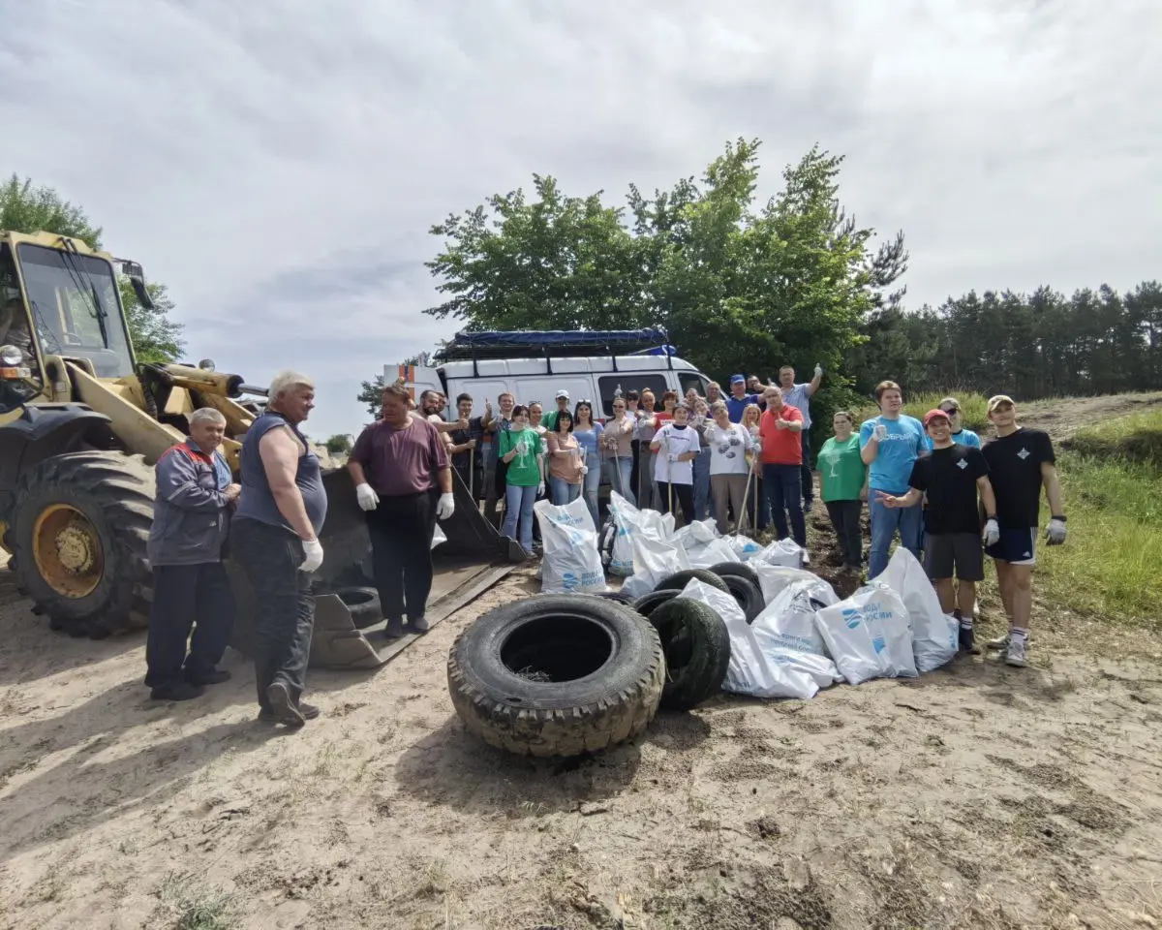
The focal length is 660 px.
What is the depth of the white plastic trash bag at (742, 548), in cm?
587.9
